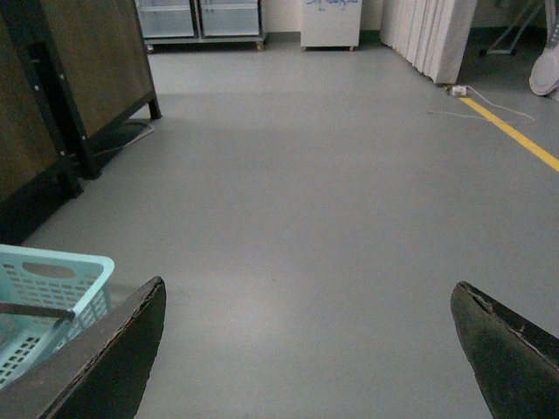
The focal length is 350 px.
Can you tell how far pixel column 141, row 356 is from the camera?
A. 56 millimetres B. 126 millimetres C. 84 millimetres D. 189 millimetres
C.
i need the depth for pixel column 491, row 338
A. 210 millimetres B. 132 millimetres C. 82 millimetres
C.
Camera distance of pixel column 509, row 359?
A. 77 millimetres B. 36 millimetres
A.
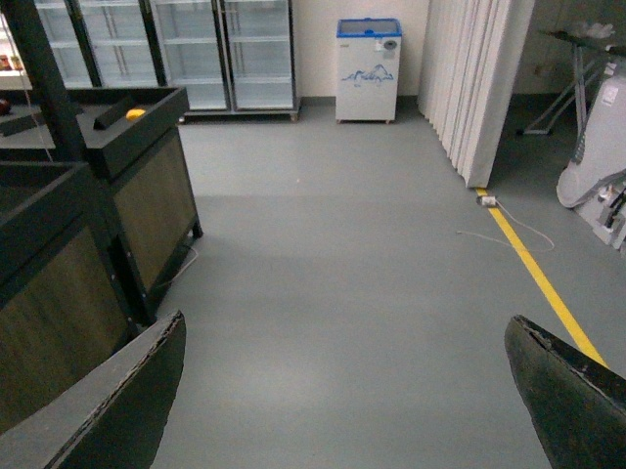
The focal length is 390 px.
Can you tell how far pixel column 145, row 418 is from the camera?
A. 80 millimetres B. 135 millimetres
A.
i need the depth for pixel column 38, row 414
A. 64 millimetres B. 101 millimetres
A.
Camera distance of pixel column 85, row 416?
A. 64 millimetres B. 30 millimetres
A.
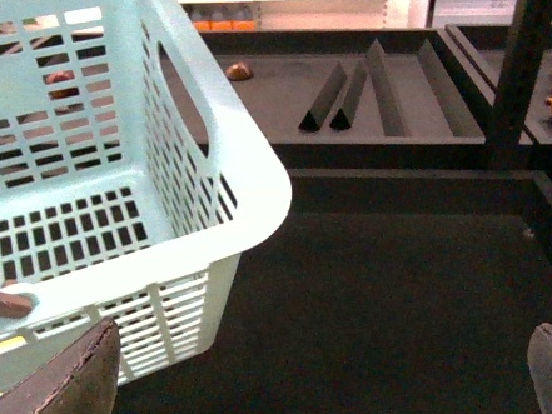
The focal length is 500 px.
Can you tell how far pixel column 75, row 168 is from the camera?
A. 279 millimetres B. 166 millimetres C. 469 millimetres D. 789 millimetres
C.
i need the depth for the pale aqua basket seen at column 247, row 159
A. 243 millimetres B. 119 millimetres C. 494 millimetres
A.
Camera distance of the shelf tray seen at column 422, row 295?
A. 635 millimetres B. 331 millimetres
A.
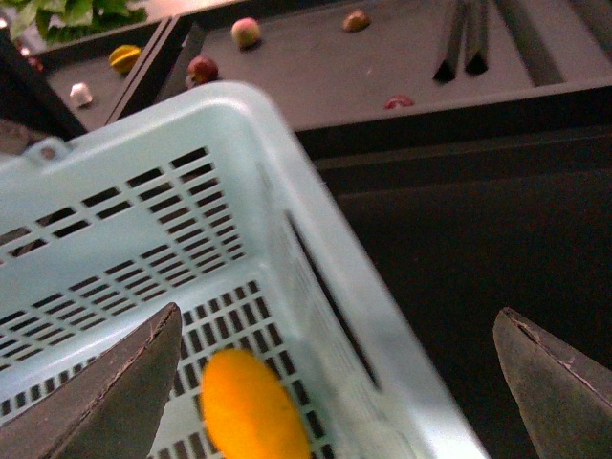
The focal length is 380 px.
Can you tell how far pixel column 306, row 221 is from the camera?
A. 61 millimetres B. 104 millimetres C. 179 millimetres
C.
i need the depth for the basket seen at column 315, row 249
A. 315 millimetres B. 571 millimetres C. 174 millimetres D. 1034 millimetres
C.
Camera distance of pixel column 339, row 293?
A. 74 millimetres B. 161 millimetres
B.
